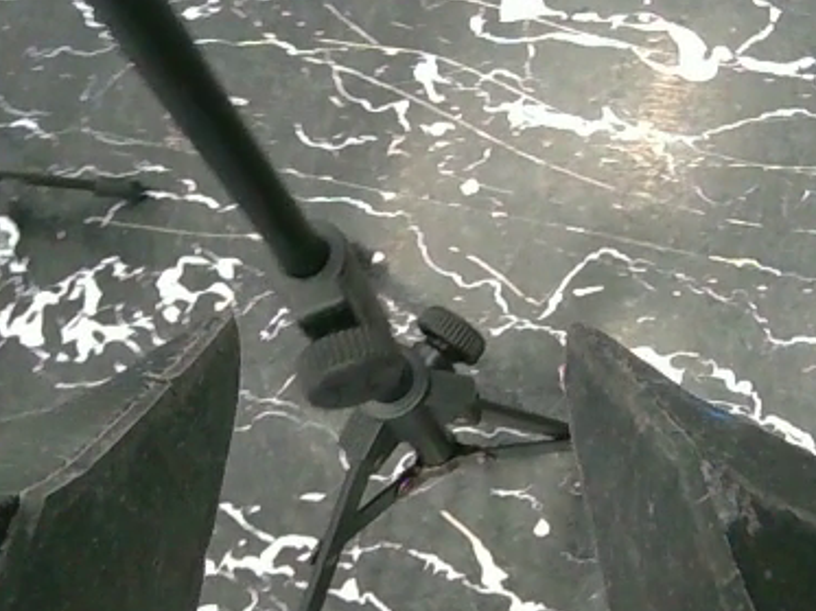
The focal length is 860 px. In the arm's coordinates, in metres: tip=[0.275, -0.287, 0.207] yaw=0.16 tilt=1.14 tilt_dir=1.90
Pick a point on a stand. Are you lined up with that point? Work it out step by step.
Stand: pixel (379, 386)
Where the gripper would land if it went straight down: (575, 398)
Offset right in the image ≈ -0.015 m
Offset up in the image ≈ -0.006 m
Image right, in the arm's axes = (cos(yaw), sin(yaw)) = (cos(0.16), sin(0.16)) = (0.987, 0.159)
Image up, in the arm's axes = (-sin(yaw), cos(yaw)) = (-0.159, 0.987)
Move = offset right × image right + offset up × image up = -0.015 × (0.987, 0.159) + (-0.006) × (-0.159, 0.987) = (-0.014, -0.008) m
New position = tip + move = (0.275, -0.287) + (-0.014, -0.008) = (0.261, -0.295) m
Length of the move = √((-0.014)² + (-0.008)²) = 0.016 m
Lined up (within 0.02 m)? 0.016 < 0.02, so yes
